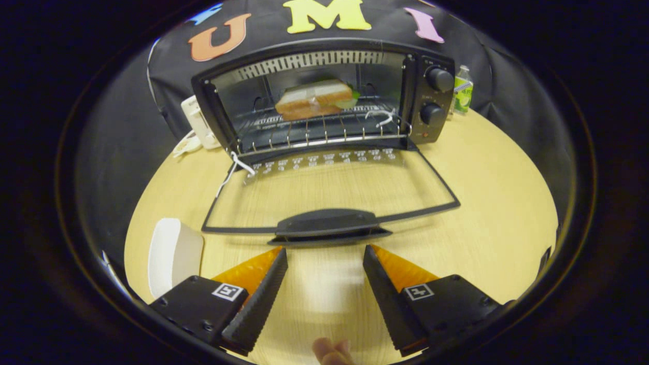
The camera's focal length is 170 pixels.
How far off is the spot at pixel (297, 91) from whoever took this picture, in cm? 23.2 cm
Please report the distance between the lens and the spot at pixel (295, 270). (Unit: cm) 13.9 cm
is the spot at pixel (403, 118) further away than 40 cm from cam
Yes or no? no
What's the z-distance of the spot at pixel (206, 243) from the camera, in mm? 163 mm
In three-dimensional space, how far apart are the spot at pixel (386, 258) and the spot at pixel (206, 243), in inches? 8.4 in
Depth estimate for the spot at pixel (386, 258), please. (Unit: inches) 4.5 in
